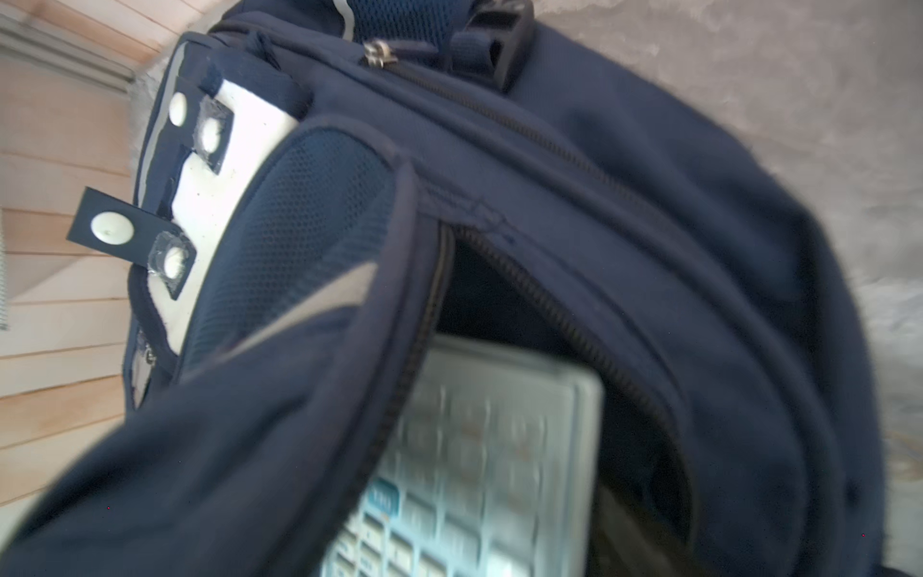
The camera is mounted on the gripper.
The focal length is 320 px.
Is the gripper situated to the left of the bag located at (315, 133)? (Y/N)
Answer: N
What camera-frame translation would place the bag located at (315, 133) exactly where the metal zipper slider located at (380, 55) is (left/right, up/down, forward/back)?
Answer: Right: 19 mm, up: 28 mm, forward: 7 mm
